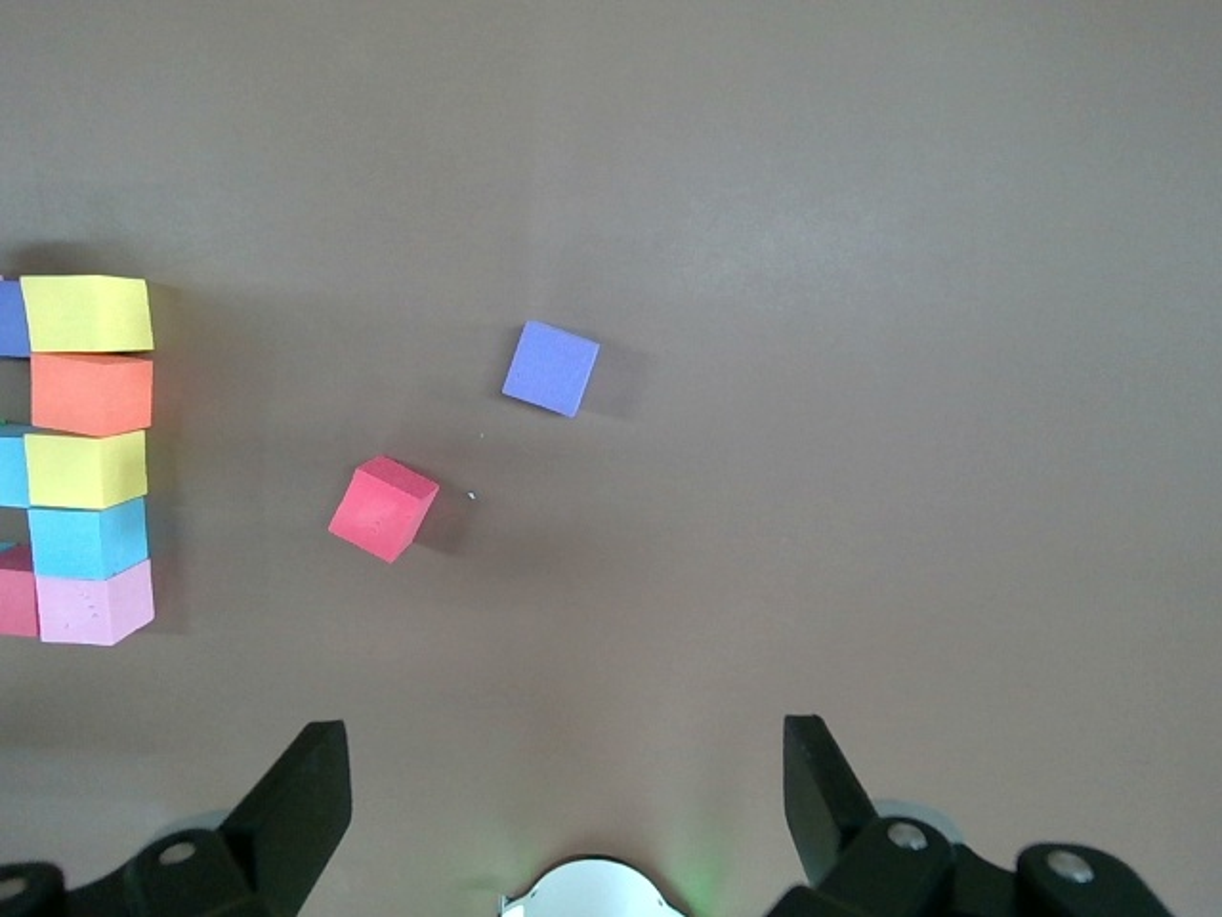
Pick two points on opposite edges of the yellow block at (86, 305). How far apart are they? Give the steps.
Real size: about 5.8 cm
Edge pixels: (86, 276), (86, 350)
Size in the image = 350 - 276 = 74 px
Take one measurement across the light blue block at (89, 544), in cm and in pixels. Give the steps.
Real size: about 5.9 cm
Edge pixels: (86, 511), (93, 579)
Size in the image = sqrt((93 - 86)^2 + (579 - 511)^2) = 68 px
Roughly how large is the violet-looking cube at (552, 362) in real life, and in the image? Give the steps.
Real size: about 6.3 cm
Edge pixels: (538, 406), (564, 330)
Size in the image = sqrt((564 - 538)^2 + (406 - 330)^2) = 80 px
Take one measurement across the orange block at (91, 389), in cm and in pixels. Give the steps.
Real size: about 6.5 cm
Edge pixels: (91, 354), (91, 434)
Size in the image = 434 - 354 = 80 px
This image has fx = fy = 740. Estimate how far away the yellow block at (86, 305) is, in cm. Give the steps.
Depth = focal length * real size / size in the image = 740 * 5.8 / 74 = 58.0 cm
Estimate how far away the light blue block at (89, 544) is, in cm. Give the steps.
Depth = focal length * real size / size in the image = 740 * 5.9 / 68 = 64.2 cm
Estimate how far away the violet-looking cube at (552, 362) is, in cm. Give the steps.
Depth = focal length * real size / size in the image = 740 * 6.3 / 80 = 58.3 cm
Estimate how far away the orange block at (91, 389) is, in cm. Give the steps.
Depth = focal length * real size / size in the image = 740 * 6.5 / 80 = 60.1 cm
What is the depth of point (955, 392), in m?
0.632
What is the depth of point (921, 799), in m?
0.704
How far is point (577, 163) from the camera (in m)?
0.606
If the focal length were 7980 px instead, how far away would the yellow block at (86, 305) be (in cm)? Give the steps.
Depth = focal length * real size / size in the image = 7980 * 5.8 / 74 = 625.5 cm
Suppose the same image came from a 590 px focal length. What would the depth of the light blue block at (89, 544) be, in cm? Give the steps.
Depth = focal length * real size / size in the image = 590 * 5.9 / 68 = 51.2 cm
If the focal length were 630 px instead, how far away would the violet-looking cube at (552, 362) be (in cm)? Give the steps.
Depth = focal length * real size / size in the image = 630 * 6.3 / 80 = 49.6 cm
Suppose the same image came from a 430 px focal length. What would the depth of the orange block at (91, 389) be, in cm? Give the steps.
Depth = focal length * real size / size in the image = 430 * 6.5 / 80 = 34.9 cm
